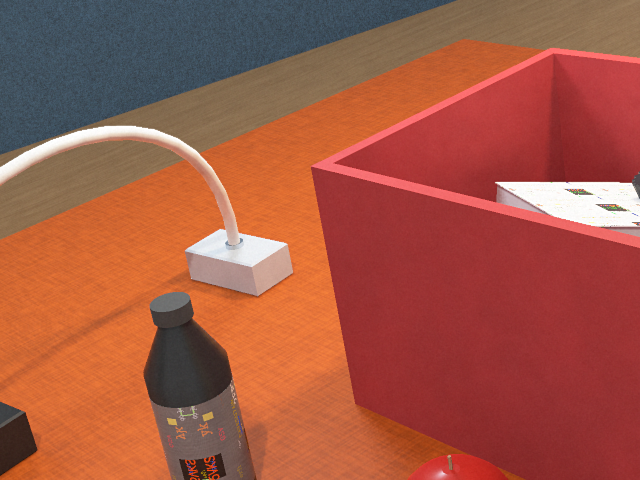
> The spot at (540,66) or the spot at (427,295), which one's closer?
spot at (427,295)
> Is it the spot at (331,322) or the bottle at (194,397) that's farther from the camera?
spot at (331,322)
> Depth reading at the spot at (102,475) in millimetres? Digits only.
1006
> How far away does the spot at (264,172) sit from the point where this was shot in millimetres? Digits only.
1572
> how far the bottle at (194,397) from the spot at (427,295)
Give it in millimetres. Digits only.
187
> Q: distance between the spot at (540,66) and the spot at (116,107) in millimetres? Digits only.
3588
> distance the spot at (331,322) and the spot at (478,384)
Give it in millimetres. Digits only.
296
> which of the spot at (116,107) and the spot at (478,384) does the camera see from farther away
spot at (116,107)
